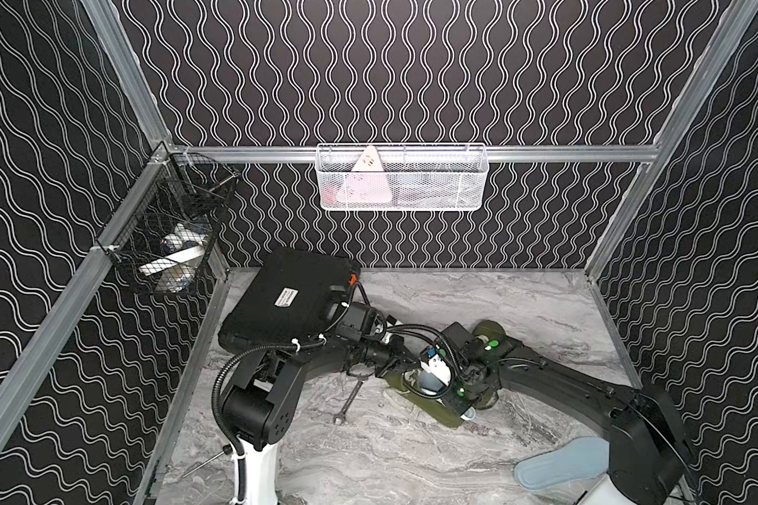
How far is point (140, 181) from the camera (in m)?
0.854
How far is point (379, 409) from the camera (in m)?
0.943
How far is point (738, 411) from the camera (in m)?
0.730
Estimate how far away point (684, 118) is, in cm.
87.0
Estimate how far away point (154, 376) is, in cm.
92.7
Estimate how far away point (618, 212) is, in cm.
109.4
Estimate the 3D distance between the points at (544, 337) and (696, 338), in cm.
33.3
